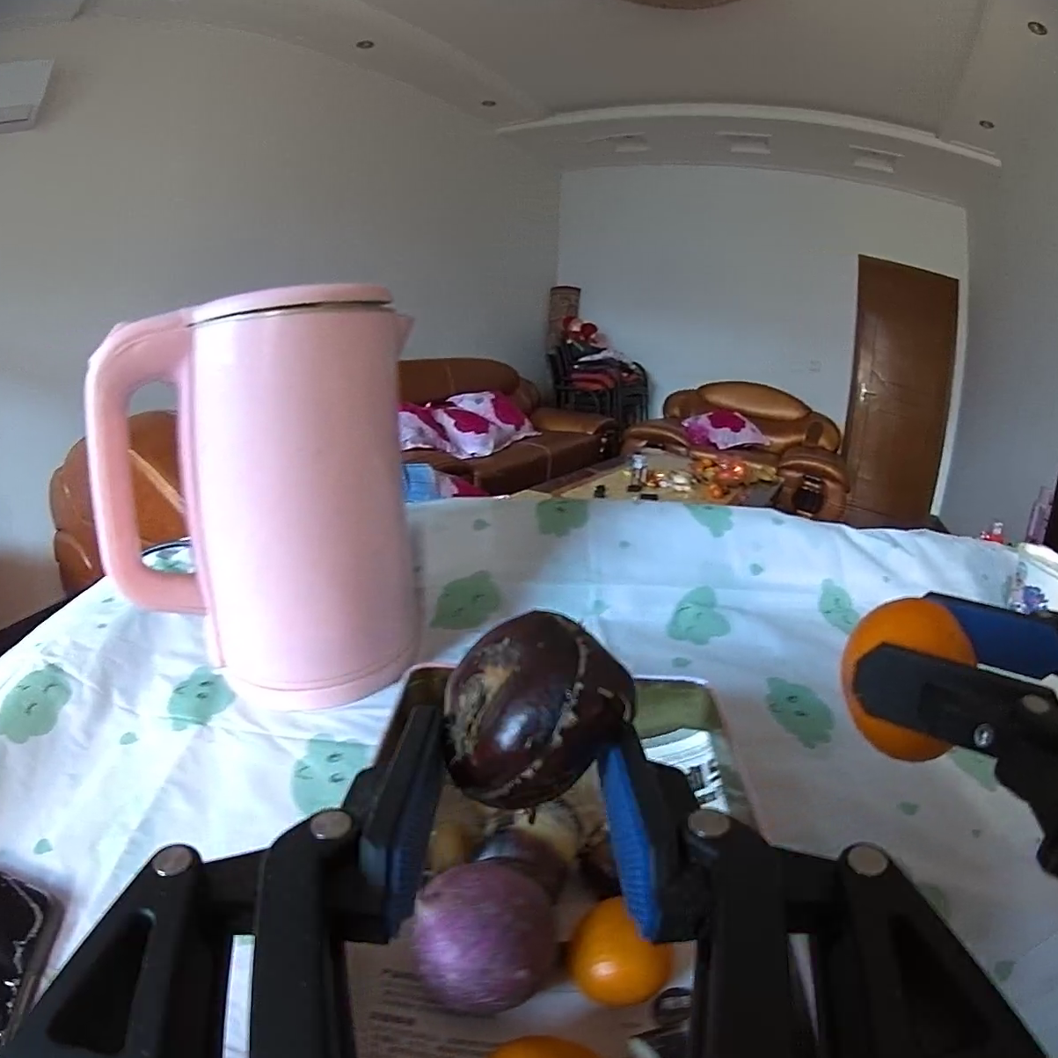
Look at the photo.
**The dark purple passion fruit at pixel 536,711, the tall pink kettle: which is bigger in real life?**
the tall pink kettle

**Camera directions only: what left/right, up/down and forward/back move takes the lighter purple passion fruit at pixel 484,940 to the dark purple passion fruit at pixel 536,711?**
13 mm to the right, then 77 mm up, then 31 mm back

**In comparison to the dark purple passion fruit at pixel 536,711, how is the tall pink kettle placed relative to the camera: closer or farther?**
farther

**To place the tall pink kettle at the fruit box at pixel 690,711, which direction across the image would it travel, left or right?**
right

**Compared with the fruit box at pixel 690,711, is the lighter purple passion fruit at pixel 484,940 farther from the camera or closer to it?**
closer

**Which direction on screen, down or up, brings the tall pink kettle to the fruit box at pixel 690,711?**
down

